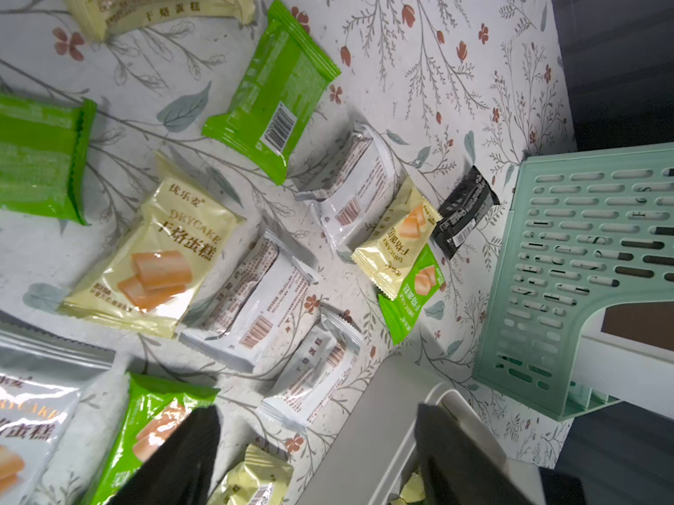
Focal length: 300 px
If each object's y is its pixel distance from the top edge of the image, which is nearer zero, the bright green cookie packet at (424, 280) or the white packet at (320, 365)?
the bright green cookie packet
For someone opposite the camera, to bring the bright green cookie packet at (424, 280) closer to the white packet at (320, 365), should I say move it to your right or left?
right
